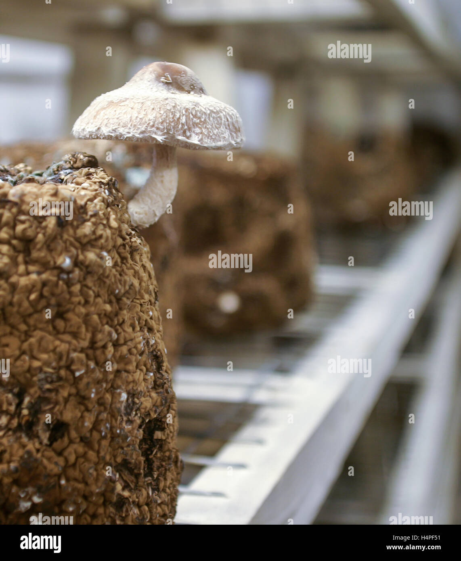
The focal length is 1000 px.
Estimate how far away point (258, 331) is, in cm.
87.5
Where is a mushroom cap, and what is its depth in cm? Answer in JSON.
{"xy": [161, 113], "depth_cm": 39.7}
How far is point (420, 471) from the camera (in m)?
1.118
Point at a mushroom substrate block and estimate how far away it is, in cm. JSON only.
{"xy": [243, 229], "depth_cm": 85.0}
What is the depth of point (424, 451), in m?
1.162
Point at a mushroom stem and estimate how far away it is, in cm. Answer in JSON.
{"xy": [156, 188], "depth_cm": 42.5}
